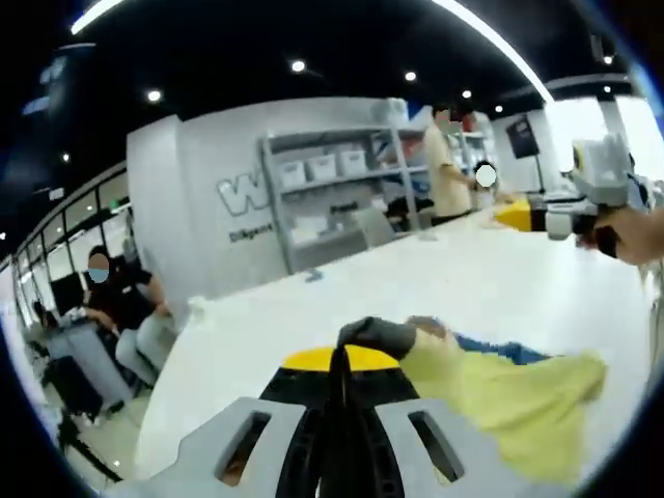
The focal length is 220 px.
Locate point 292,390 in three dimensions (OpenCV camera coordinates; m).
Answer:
(-0.016, 0.051, 0.068)

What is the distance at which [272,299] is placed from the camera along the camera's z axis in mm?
743

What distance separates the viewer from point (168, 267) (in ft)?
5.96

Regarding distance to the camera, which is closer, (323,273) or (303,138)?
(323,273)

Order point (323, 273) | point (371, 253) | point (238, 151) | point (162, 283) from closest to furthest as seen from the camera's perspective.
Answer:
point (323, 273), point (371, 253), point (162, 283), point (238, 151)

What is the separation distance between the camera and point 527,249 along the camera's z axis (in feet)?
1.92

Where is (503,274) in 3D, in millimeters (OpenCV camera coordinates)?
(479, 70, 500)

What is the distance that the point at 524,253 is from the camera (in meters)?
0.57

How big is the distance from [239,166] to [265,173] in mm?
333

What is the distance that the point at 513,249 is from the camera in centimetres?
63.1

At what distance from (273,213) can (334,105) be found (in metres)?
1.81

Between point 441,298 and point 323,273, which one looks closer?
point 441,298

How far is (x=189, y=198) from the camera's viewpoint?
6.691 ft

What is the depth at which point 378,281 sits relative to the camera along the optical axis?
0.69 meters

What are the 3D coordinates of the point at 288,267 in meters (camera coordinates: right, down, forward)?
(-0.573, 0.206, 2.632)

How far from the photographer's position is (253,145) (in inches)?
92.16

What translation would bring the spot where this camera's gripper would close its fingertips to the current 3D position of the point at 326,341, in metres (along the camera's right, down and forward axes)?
(-0.019, 0.145, 0.320)

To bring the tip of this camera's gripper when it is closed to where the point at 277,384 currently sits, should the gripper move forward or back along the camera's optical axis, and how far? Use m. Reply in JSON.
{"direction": "back", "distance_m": 0.053}

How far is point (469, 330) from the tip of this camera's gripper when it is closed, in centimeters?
35.7

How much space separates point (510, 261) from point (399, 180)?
111.51 inches

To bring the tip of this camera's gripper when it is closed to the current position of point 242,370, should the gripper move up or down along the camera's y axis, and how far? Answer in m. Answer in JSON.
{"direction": "down", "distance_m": 0.199}

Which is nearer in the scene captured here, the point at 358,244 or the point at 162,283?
the point at 162,283

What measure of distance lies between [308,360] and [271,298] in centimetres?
70.8

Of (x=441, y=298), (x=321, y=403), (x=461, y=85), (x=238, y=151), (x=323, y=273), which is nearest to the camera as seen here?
(x=321, y=403)

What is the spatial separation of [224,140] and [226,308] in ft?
7.57

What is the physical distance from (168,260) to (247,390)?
2.18 metres

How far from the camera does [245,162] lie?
232.6 centimetres
